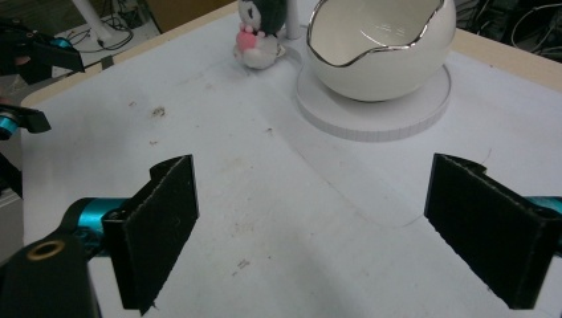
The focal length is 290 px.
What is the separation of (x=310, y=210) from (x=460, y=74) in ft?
0.77

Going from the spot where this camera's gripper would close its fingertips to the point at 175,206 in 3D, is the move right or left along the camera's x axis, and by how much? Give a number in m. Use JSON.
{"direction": "left", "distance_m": 0.039}

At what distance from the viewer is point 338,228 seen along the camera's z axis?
0.751 feet

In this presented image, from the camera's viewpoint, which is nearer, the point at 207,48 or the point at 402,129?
the point at 402,129

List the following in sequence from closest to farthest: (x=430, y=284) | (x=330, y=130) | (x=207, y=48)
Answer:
(x=430, y=284)
(x=330, y=130)
(x=207, y=48)

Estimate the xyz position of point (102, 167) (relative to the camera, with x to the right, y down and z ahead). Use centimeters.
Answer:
(-19.9, 1.0, 32.0)

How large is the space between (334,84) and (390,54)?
0.199 feet

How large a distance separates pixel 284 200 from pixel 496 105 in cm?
22.8

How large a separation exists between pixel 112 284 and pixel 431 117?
0.31 m

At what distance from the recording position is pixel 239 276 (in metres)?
0.22

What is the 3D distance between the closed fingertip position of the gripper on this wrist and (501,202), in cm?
6.2

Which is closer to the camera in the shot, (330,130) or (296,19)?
(330,130)

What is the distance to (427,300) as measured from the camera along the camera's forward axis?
0.19m

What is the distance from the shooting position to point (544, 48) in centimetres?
124.4

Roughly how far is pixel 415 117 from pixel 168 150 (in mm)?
258

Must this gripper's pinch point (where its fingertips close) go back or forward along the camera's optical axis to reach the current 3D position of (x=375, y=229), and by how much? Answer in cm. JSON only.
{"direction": "forward", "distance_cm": 11.1}

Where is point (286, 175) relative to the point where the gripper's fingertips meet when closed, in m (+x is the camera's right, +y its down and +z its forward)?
(-0.003, 0.009, 0.158)

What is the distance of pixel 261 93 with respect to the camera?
35.6 cm

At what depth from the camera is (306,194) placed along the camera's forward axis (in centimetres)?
25.4

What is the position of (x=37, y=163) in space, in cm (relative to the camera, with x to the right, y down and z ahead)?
(-29.2, 0.6, 34.4)

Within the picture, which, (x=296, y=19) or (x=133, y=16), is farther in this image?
(x=133, y=16)

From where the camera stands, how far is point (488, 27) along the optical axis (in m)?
1.31

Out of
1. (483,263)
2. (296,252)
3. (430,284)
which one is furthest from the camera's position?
(296,252)

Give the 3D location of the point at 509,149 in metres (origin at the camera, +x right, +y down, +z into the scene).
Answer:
(0.198, -0.008, 0.247)

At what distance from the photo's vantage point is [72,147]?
1.155 ft

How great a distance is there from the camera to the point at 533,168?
23.2 centimetres

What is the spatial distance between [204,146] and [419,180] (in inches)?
8.46
